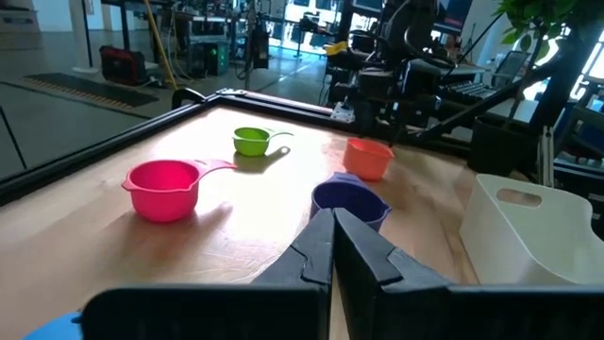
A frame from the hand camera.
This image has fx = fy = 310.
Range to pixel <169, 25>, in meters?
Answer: 4.12
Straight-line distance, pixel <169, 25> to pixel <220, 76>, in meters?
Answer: 0.94
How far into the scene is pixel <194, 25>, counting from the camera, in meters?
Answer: 4.37
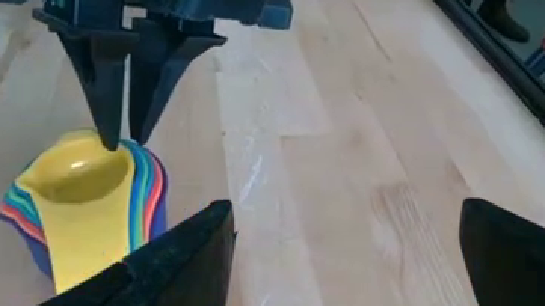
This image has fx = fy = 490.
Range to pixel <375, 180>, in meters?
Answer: 0.37
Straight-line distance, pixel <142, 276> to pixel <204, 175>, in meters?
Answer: 0.30
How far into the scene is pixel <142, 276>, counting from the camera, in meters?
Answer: 0.07
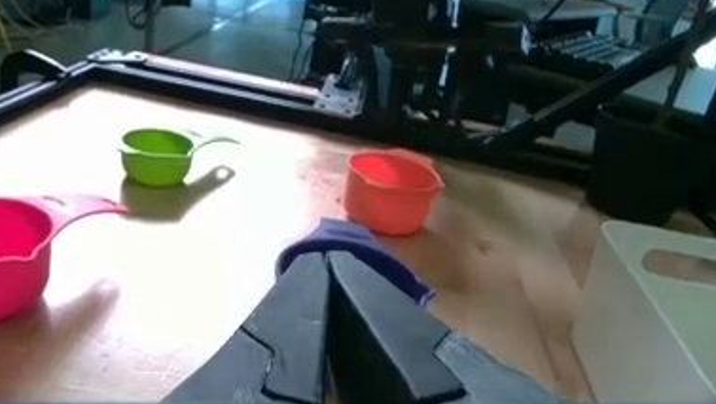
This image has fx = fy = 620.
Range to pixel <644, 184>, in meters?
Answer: 0.69
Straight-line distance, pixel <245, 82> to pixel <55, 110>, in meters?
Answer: 0.28
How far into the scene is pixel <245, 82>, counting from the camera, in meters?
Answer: 0.85
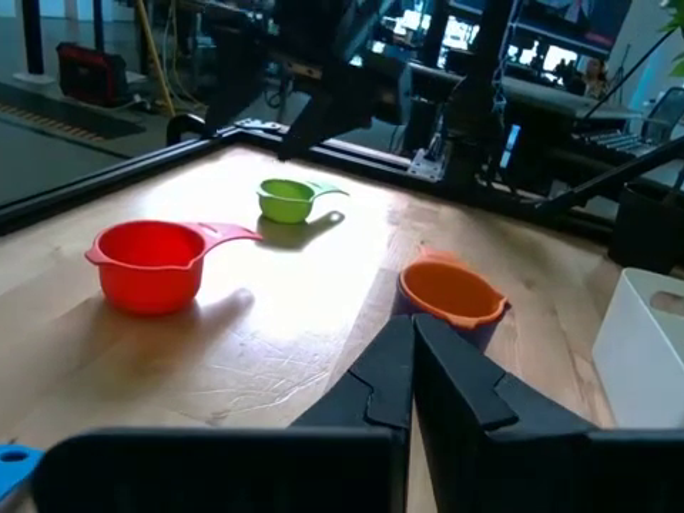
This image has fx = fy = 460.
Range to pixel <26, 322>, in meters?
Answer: 0.33
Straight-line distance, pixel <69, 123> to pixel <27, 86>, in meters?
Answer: 1.16
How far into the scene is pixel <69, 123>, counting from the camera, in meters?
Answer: 3.60
